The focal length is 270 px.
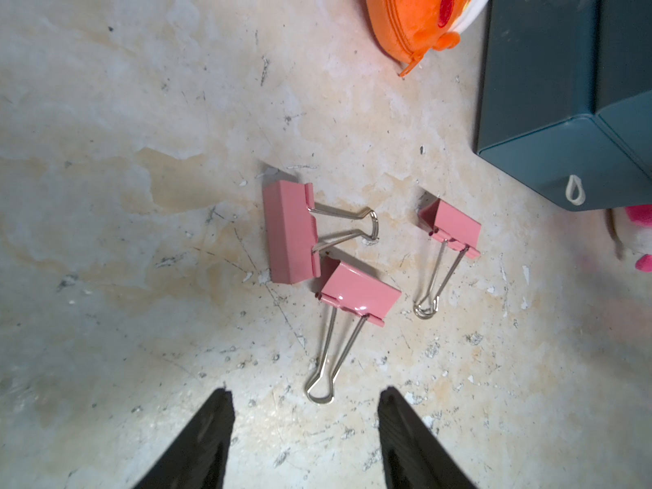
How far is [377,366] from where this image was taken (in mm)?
189

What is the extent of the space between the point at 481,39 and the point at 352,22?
0.502 feet

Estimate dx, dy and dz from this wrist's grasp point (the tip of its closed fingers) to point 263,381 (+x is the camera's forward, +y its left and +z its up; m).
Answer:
(0.054, 0.030, -0.020)

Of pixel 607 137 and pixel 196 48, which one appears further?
pixel 607 137

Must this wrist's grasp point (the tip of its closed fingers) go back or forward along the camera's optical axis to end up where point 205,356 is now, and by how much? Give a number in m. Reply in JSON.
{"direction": "forward", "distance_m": 0.040}

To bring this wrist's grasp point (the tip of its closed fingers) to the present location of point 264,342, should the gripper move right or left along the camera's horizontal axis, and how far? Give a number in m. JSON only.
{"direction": "left", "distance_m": 0.029}

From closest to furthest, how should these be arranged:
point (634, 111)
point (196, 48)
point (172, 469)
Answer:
point (172, 469) → point (196, 48) → point (634, 111)

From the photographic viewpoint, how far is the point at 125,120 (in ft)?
0.398

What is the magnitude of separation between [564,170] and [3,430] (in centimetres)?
38.8

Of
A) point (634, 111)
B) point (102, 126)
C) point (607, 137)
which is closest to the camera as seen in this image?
point (102, 126)

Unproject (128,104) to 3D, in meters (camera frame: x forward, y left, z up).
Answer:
(0.122, 0.092, 0.061)

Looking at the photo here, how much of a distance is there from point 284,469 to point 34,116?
0.200 m

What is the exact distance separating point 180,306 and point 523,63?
288mm

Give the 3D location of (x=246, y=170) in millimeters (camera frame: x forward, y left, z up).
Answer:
(149, 45, 38)

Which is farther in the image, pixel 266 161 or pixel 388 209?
pixel 388 209

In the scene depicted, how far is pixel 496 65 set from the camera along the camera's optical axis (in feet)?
0.789

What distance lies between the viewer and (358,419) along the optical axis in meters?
0.180

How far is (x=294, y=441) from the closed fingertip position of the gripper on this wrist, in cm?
8.5

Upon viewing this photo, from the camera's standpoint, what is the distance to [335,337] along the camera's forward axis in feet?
0.570

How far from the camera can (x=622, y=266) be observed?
0.427 metres

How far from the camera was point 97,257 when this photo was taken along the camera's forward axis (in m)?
0.114

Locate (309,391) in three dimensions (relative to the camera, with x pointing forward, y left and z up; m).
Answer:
(0.162, 0.011, -0.082)

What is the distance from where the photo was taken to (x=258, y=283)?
0.150 metres

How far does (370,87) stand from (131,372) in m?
0.213

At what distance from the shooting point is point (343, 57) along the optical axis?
0.185 meters

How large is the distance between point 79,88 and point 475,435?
344 mm
